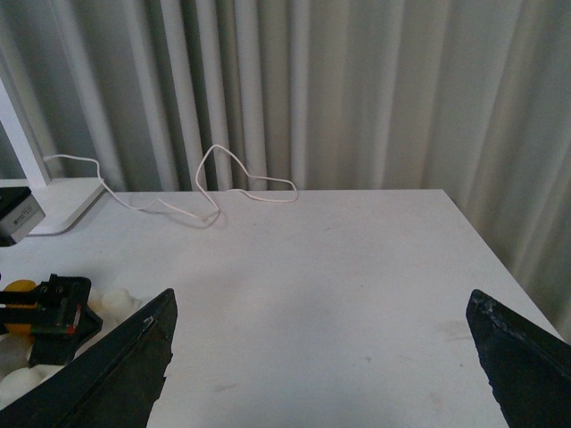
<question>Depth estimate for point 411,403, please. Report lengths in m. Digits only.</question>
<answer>0.276</answer>
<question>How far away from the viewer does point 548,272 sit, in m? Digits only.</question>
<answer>0.679</answer>
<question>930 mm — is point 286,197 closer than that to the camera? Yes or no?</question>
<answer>Yes</answer>
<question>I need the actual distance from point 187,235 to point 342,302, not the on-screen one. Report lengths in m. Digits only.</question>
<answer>0.232</answer>
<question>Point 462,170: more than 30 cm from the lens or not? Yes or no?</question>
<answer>Yes</answer>
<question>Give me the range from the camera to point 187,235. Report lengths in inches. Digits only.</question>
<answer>19.0</answer>
